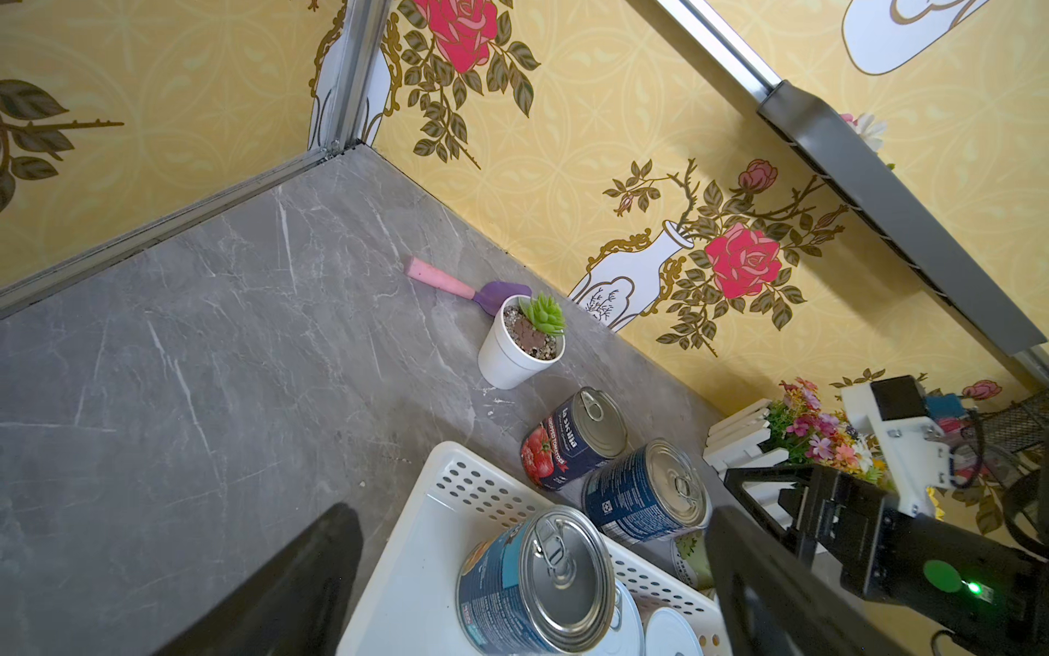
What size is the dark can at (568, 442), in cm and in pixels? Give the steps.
Actual span ≈ 12.5 cm
Edge pixels: (525, 471), (619, 409)
Apparent span = √((619 − 525)² + (471 − 409)²) = 113 px
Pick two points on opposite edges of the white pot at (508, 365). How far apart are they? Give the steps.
Actual span ≈ 7.4 cm
Edge pixels: (493, 323), (537, 371)
Apparent span = √((537 − 493)² + (371 − 323)²) = 65 px
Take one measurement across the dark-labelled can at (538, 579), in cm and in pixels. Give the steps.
Actual span ≈ 12.9 cm
Edge pixels: (458, 581), (614, 578)
Apparent span = √((614 − 458)² + (581 − 578)²) = 156 px
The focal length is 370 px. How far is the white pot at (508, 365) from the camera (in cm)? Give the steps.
Distance from the camera = focal length × actual span / apparent span = 370 × 7.4 / 65 = 42.1 cm
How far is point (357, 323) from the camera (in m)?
0.416
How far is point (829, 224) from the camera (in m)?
0.539
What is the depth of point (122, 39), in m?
0.282
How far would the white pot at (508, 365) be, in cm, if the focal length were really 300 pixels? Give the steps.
Distance from the camera = focal length × actual span / apparent span = 300 × 7.4 / 65 = 34.2 cm
